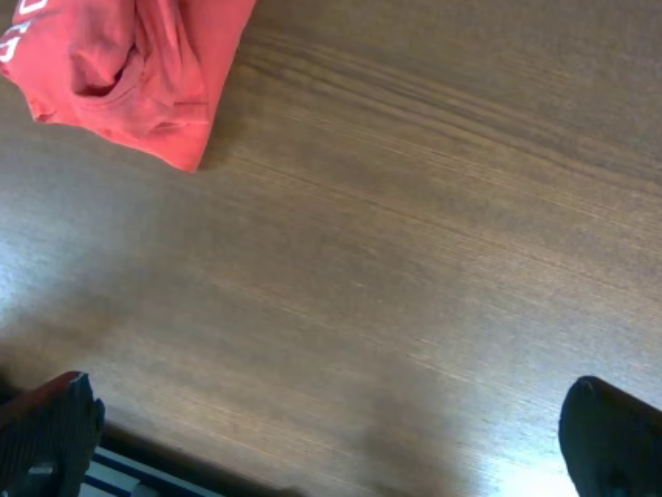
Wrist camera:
The arm's lateral step to align the jaws with the red fabric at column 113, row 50 is 159 mm to the left.
Depth-wise, along the approach, the red fabric lies in front of the fingers by 310 mm.
